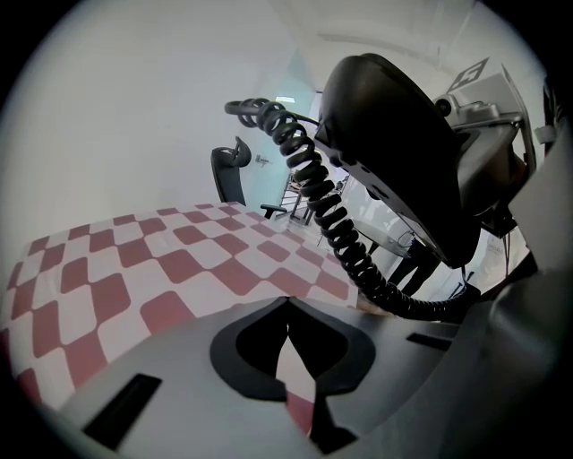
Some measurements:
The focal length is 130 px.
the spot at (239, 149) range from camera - 0.649 meters.
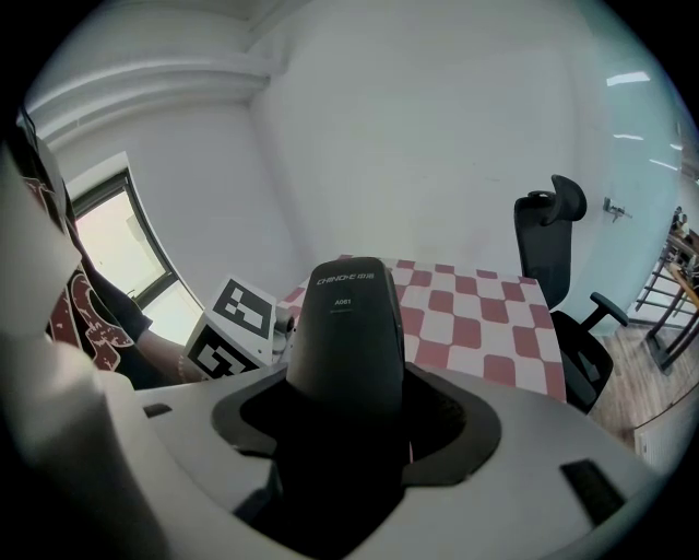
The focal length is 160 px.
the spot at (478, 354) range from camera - 0.273 meters.
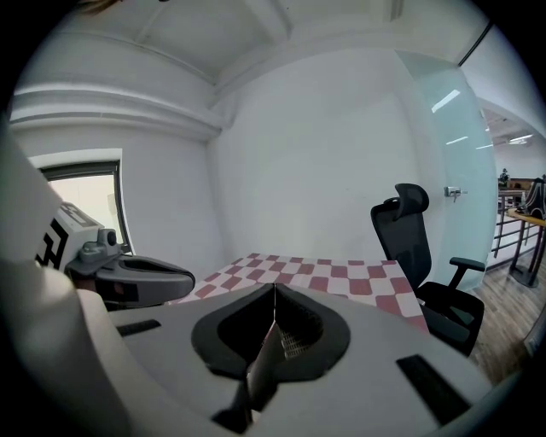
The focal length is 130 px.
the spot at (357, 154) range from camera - 0.850 meters.
